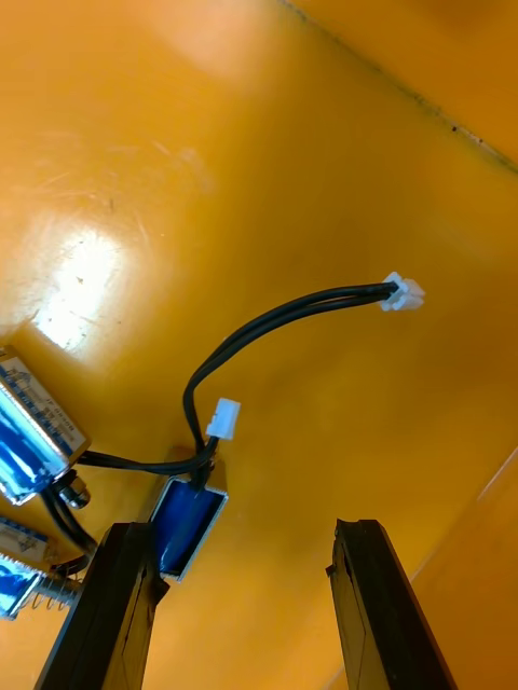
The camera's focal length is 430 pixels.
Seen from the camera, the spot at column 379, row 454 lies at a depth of 115 mm.
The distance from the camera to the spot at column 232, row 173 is 93 mm.
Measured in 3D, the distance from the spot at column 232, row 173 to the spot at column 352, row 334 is 48 mm.
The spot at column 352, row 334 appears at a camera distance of 105 mm.
